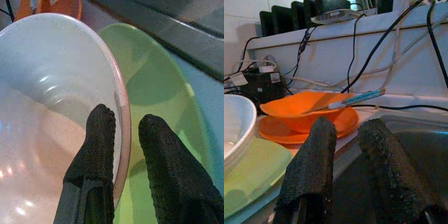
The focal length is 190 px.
### How far does the camera sit from the spot at (188, 101)?
approx. 11.7 cm

### Depth check: which is nearer the camera, the round white ceramic bowl at (31, 93) or the spot at (65, 55)?
the spot at (65, 55)

### Using depth, how far is the spot at (73, 59) from the round white ceramic bowl at (31, 93)?
approx. 5.8 cm

### The spot at (38, 73) is less than 9.1 cm from camera, true? (Y/N)
N

### Checking: how far is the spot at (205, 59) from my camera right now?
approx. 12.4 cm

### farther from camera: the spot at (172, 41) or the spot at (154, 189)?
the spot at (172, 41)

### How far is the spot at (188, 101) from the spot at (154, 189)?
approx. 6.4 cm

